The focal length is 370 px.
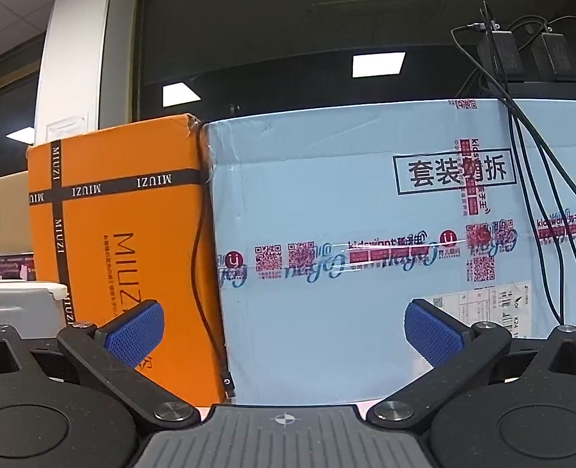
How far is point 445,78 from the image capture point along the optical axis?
3134 mm

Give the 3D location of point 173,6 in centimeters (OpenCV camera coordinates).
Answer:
(-85.2, -168.4, 232.9)

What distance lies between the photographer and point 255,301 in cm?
34.5

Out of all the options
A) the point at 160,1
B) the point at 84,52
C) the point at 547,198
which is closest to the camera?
the point at 547,198

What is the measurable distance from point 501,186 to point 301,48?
124.56 inches

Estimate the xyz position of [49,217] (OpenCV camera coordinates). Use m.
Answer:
(-0.262, -0.015, 0.353)

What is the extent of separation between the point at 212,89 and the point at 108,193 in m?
3.060

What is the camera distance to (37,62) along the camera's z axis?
2.301 metres

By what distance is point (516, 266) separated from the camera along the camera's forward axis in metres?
0.329

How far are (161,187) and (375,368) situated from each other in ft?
0.884

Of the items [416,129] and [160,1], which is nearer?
[416,129]

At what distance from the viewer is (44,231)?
1.161ft

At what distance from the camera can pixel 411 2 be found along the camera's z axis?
98.13 inches

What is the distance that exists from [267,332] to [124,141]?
23.7cm

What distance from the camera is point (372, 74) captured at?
320.1 centimetres

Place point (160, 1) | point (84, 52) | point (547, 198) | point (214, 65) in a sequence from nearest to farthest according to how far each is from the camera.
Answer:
point (547, 198), point (84, 52), point (160, 1), point (214, 65)

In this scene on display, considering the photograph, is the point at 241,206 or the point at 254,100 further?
the point at 254,100

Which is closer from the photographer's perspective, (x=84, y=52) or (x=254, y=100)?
(x=84, y=52)

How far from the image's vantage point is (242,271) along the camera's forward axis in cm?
34.7

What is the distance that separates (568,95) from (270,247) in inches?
15.62

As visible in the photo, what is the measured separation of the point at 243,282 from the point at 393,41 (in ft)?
11.372

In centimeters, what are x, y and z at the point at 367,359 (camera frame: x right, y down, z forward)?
(7.5, 12.0, 33.8)

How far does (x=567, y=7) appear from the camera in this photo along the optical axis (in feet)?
6.466
